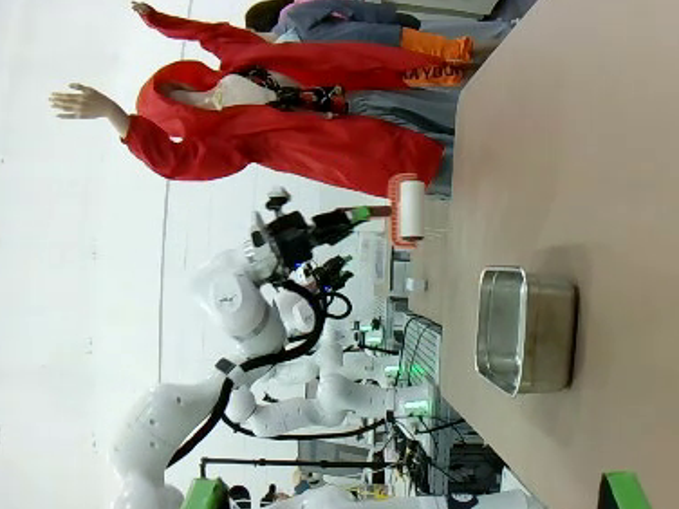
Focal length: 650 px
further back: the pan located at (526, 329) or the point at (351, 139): the point at (351, 139)
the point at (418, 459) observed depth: 2.26 m
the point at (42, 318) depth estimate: 4.56 m
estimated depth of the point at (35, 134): 4.62 m
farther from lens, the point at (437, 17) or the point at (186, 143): the point at (437, 17)
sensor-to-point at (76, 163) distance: 4.67 m
